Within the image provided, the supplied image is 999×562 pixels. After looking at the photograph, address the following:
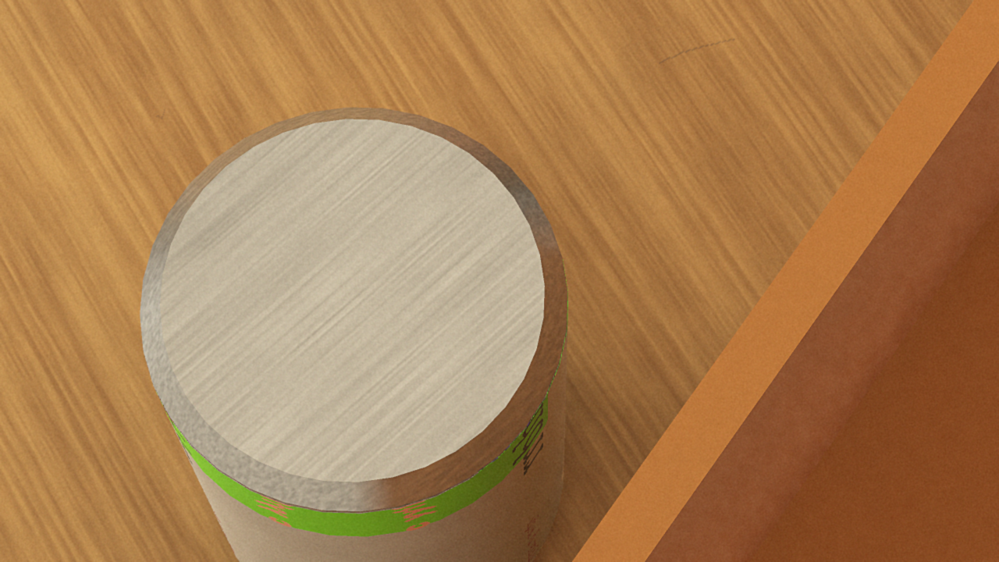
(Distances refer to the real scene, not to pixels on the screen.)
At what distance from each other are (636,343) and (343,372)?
0.129m

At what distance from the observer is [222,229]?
0.443 meters

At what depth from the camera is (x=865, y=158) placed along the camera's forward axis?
381mm

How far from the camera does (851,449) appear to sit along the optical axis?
0.539 meters

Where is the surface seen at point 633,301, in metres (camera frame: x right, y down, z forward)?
(0.029, 0.004, 0.554)

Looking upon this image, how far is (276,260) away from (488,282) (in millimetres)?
37

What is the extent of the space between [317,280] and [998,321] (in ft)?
0.576

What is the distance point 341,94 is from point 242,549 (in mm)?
119

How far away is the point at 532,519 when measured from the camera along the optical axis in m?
0.499

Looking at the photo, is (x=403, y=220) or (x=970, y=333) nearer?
(x=403, y=220)

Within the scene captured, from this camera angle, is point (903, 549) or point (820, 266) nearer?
point (820, 266)

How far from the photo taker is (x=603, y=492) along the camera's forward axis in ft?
1.771

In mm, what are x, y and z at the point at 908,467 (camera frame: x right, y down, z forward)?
(86, 39, 538)

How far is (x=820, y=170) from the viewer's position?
564mm

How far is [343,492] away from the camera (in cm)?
42.9

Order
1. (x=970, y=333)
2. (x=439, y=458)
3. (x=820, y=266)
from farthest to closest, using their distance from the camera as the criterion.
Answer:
(x=970, y=333)
(x=439, y=458)
(x=820, y=266)

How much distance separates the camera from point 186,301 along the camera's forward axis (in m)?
0.439
